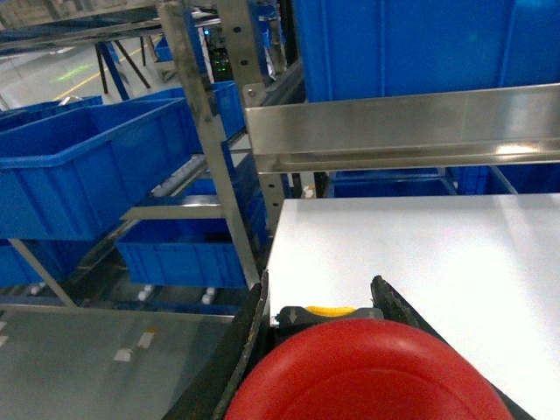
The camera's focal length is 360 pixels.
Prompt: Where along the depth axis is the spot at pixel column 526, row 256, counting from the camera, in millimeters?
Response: about 443 millimeters

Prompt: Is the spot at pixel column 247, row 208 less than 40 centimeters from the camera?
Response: no

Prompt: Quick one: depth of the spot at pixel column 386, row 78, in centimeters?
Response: about 43.8 centimeters

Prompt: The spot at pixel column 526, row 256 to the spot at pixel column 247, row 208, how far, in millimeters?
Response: about 533 millimeters

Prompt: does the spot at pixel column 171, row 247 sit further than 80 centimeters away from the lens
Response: yes

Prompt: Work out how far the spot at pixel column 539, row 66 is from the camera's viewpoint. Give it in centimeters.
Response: about 40.2 centimeters

